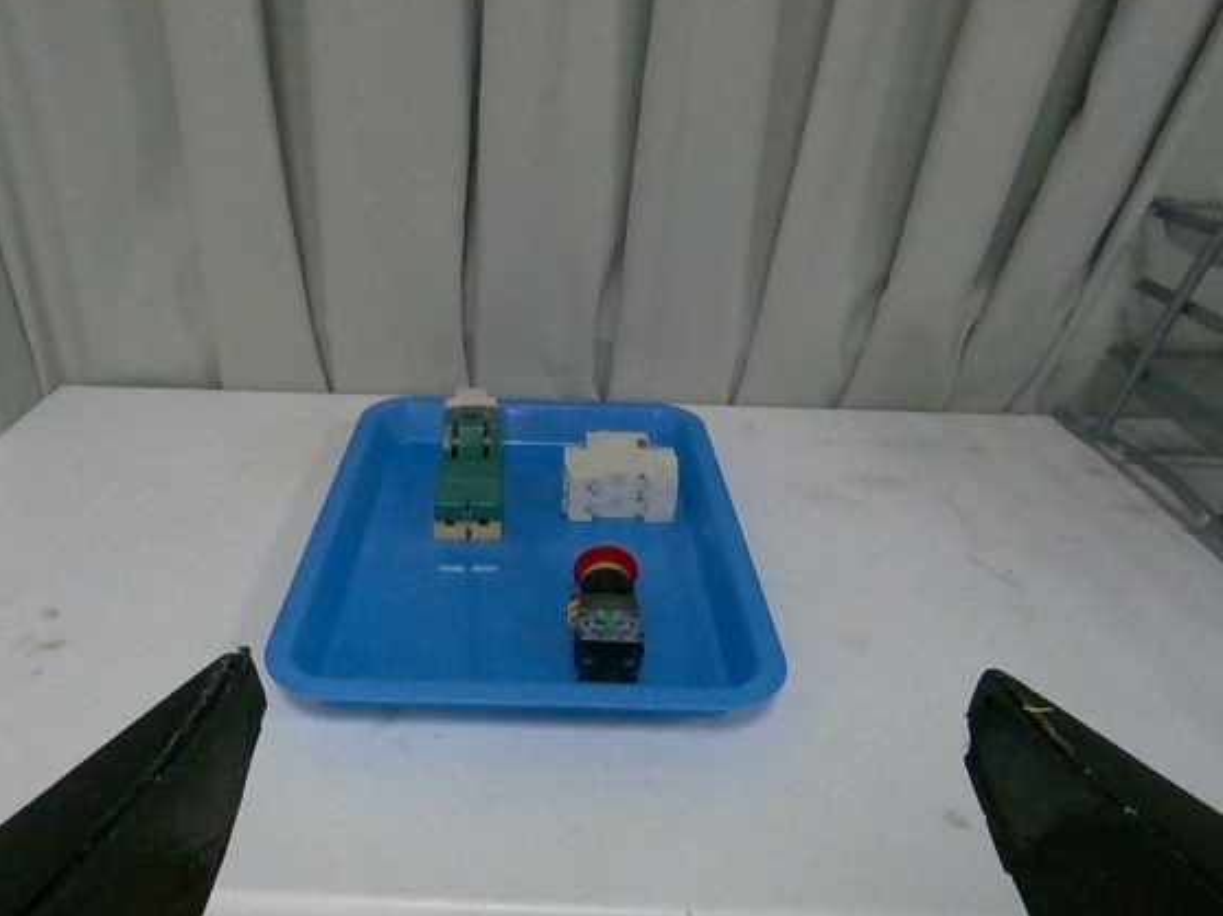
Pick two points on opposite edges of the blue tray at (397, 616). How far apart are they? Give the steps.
Real size: about 25.9 cm
Edges: (305, 550), (750, 561)
Size in the image = sqrt((750 - 305)^2 + (561 - 550)^2) = 445 px
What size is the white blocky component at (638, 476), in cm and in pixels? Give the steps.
Real size: about 7.4 cm
Edges: (566, 476), (678, 476)
Size in the image = 678 - 566 = 112 px
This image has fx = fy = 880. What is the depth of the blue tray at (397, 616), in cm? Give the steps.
Distance = focal length * real size / size in the image = 880 * 25.9 / 445 = 51.2 cm
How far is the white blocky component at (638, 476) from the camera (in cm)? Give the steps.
Distance = focal length * real size / size in the image = 880 * 7.4 / 112 = 58.1 cm
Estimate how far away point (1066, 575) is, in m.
0.56
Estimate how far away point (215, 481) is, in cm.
63.5
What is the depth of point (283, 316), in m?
0.70
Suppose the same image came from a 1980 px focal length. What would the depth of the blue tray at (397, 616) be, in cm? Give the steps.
Distance = focal length * real size / size in the image = 1980 * 25.9 / 445 = 115.2 cm
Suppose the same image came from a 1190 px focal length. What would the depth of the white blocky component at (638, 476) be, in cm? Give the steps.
Distance = focal length * real size / size in the image = 1190 * 7.4 / 112 = 78.6 cm
